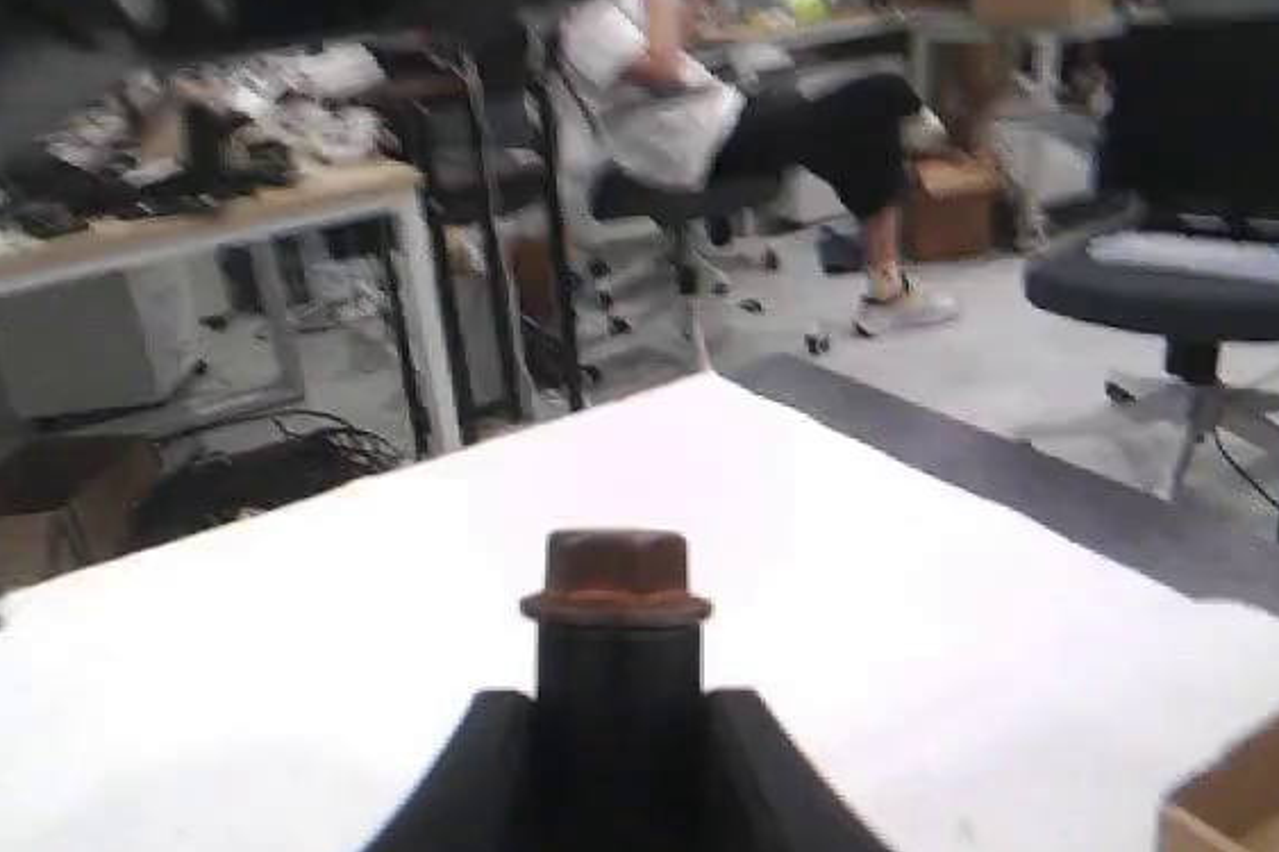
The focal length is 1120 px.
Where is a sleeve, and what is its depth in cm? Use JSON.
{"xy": [605, 39], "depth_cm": 216.9}
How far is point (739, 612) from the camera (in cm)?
56.6
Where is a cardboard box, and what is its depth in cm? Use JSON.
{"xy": [955, 191], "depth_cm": 294.8}
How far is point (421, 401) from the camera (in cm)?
227.2
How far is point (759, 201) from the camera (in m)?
2.40
